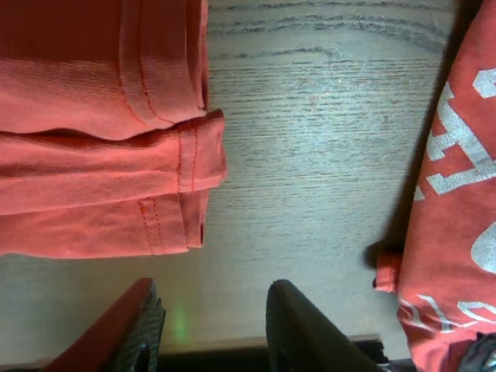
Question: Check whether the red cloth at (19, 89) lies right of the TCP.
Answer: nope

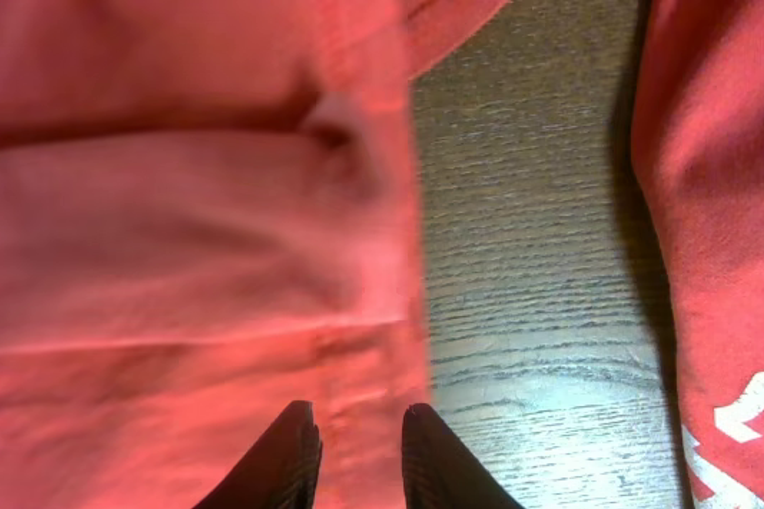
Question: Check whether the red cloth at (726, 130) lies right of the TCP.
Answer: yep

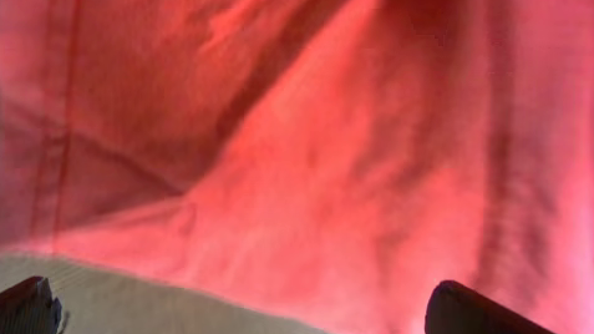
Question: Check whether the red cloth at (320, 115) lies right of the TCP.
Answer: yep

